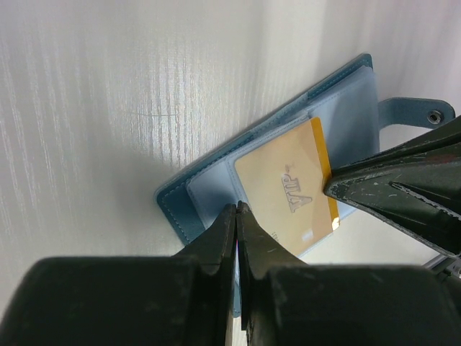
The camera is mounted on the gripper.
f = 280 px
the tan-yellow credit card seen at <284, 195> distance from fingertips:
3.3 cm
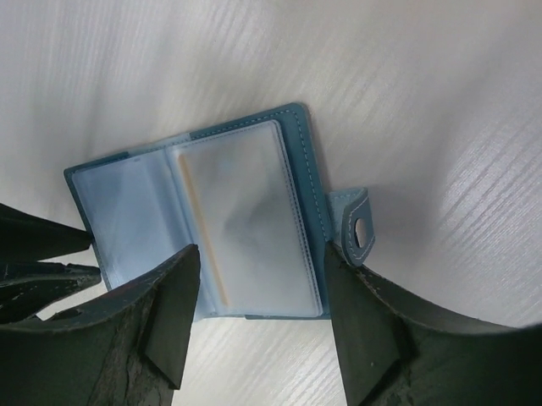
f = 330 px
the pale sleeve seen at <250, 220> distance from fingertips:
1.8 cm
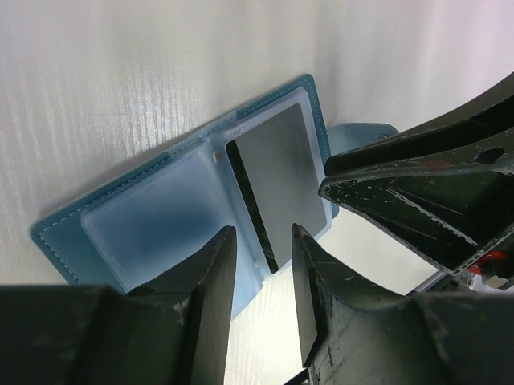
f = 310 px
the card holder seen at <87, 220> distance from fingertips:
7.4 cm
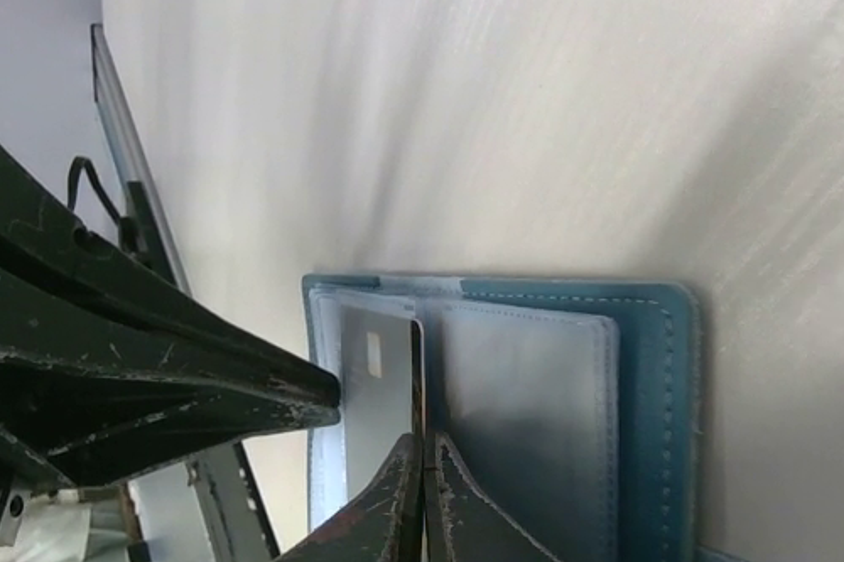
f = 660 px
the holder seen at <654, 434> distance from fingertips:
6.0 cm
